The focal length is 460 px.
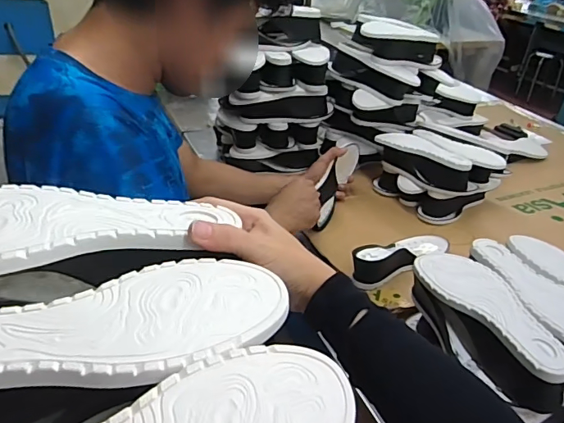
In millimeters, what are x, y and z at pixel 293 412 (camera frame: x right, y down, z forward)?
(7, 103, 229)

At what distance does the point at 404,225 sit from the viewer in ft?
3.16

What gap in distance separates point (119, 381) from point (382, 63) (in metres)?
0.96

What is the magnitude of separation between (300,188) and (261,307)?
54.7 cm

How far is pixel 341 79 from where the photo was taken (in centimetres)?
112.3

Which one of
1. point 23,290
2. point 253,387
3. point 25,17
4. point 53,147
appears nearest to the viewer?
point 253,387

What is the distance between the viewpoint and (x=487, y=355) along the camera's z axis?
1.646 feet

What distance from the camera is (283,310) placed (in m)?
0.30

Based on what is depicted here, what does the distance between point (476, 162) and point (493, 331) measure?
55.3 cm

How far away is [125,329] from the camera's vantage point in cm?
26.7

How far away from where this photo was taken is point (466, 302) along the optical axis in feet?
1.71

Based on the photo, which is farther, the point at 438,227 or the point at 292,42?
the point at 292,42

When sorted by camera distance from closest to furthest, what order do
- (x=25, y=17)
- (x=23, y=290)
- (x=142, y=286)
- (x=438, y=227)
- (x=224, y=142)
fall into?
(x=142, y=286) → (x=23, y=290) → (x=438, y=227) → (x=224, y=142) → (x=25, y=17)

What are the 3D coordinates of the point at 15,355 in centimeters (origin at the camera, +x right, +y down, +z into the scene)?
(-13.3, 7.4, 24.9)

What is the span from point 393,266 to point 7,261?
58.1cm

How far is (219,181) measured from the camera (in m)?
0.98

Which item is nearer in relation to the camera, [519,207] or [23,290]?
[23,290]

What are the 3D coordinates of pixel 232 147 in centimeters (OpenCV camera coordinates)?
(-10.9, -14.7, 112.3)

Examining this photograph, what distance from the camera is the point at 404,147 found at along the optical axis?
3.354ft

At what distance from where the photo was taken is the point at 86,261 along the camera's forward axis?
12.18 inches

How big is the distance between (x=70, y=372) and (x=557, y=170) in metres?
1.42

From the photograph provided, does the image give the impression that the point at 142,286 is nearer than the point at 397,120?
Yes

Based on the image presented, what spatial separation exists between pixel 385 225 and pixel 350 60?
42.4cm
